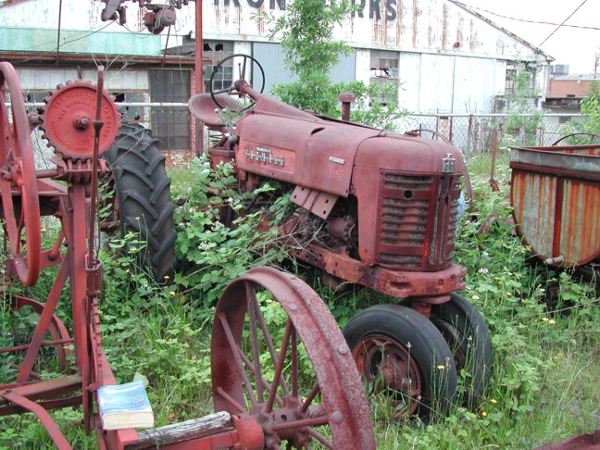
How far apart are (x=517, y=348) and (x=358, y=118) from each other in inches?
123

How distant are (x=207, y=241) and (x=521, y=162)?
8.56 ft

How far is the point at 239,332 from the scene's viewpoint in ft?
10.2

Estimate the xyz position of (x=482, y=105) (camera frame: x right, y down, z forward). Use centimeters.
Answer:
(621, -407, 2286)

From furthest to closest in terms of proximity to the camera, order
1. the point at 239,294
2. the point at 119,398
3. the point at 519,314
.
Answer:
1. the point at 519,314
2. the point at 239,294
3. the point at 119,398

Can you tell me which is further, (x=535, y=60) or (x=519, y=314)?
(x=535, y=60)

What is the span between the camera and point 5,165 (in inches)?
105

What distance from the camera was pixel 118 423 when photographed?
212 centimetres

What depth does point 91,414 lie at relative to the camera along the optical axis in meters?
2.61

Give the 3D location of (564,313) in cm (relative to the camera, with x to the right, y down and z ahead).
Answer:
(199, 66, 506)

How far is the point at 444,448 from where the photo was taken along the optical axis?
3209mm

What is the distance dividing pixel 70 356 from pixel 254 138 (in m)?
1.89

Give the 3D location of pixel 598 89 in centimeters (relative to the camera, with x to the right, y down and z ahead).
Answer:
(803, -365, 1811)

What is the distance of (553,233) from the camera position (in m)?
5.22

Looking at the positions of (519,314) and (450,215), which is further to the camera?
(519,314)

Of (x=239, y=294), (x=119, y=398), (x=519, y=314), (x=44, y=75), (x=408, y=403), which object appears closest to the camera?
(x=119, y=398)

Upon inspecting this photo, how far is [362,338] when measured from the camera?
369cm

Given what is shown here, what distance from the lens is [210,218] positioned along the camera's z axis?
4.84m

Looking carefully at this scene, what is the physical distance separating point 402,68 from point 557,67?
1142 inches

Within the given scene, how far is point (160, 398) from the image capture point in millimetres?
3592

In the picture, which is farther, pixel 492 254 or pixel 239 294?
pixel 492 254

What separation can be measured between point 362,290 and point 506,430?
1.29 meters

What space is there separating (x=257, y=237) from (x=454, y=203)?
1.37 meters
